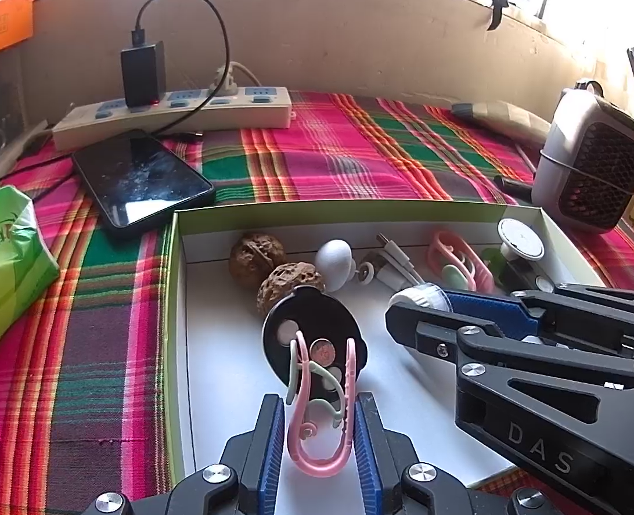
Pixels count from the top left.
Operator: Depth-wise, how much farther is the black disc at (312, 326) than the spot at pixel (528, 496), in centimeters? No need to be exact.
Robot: 7
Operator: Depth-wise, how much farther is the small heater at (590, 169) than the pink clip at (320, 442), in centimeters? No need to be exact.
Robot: 12
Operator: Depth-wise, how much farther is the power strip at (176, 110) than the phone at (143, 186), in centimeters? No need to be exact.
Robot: 8
